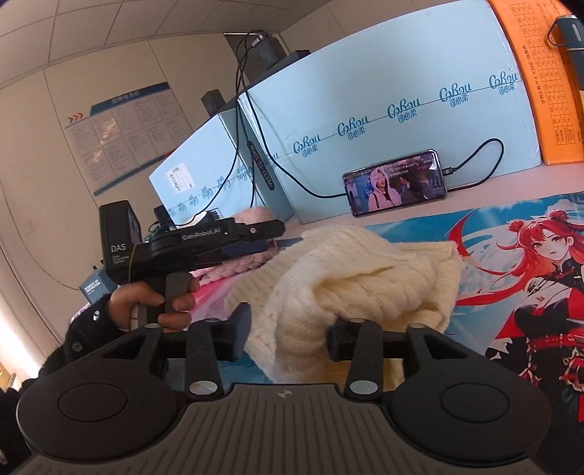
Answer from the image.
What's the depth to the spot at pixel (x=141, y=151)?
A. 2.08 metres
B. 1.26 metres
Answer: A.
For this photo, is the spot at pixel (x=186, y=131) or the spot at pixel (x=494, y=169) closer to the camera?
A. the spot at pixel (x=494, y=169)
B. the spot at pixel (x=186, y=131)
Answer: A.
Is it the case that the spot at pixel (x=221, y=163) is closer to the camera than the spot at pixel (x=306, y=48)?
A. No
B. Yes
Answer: B.
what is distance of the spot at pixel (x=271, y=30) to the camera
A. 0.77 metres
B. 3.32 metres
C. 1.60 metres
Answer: B.
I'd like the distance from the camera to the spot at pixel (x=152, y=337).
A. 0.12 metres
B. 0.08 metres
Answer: B.
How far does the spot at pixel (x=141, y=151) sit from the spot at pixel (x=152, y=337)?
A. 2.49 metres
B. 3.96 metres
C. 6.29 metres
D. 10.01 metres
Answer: A.
